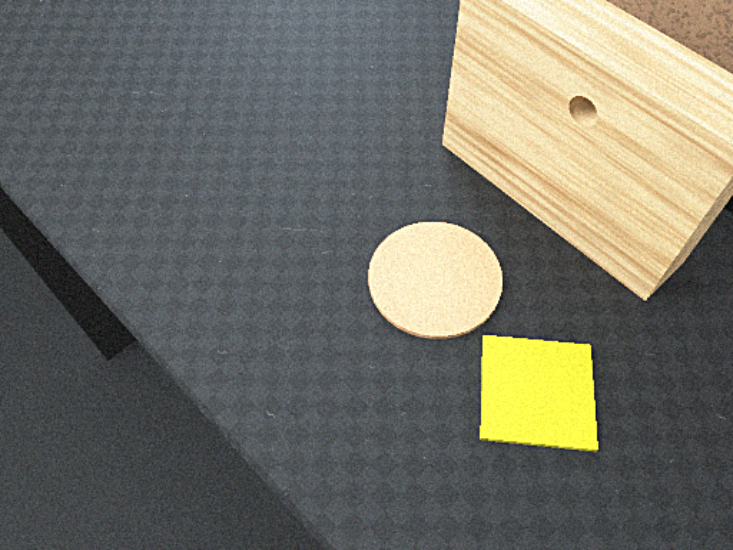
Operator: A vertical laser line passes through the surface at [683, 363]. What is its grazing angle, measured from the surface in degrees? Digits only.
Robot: 90
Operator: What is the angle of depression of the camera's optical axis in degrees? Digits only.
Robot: 59
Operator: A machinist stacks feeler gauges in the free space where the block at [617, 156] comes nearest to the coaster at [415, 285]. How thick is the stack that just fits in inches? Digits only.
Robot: 1.7
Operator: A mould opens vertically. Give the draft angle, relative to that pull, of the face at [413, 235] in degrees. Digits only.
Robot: 90
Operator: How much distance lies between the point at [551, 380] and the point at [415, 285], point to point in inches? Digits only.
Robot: 4.0
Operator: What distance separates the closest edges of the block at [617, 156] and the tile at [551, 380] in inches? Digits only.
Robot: 2.1
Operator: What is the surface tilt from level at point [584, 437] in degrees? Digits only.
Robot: 0
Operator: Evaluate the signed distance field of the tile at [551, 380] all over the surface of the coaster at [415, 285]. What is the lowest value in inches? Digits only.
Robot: 0.3
